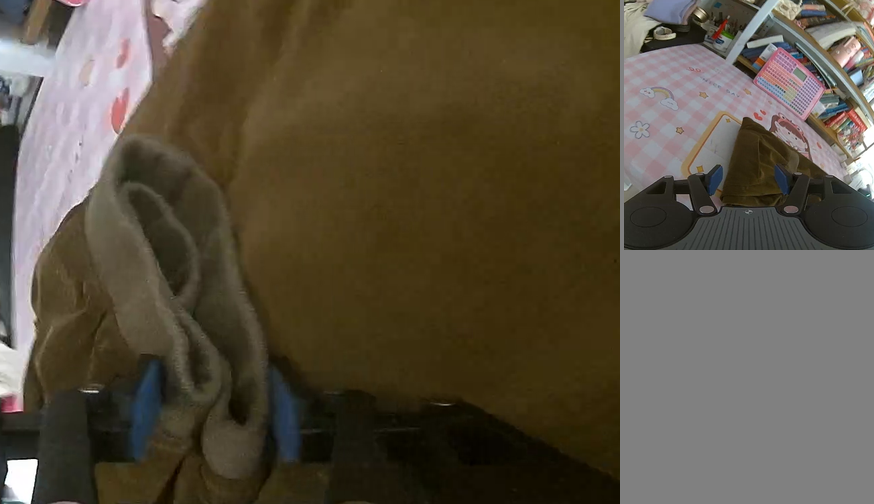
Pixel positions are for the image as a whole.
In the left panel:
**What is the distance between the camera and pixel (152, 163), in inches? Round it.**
About 6 inches.

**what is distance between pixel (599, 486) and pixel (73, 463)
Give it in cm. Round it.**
Looks like 8 centimeters.

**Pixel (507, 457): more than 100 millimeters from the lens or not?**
no

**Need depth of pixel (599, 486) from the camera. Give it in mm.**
62 millimeters from the camera.

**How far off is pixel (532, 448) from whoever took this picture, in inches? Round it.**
It's 3 inches away.

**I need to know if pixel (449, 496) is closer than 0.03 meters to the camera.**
no

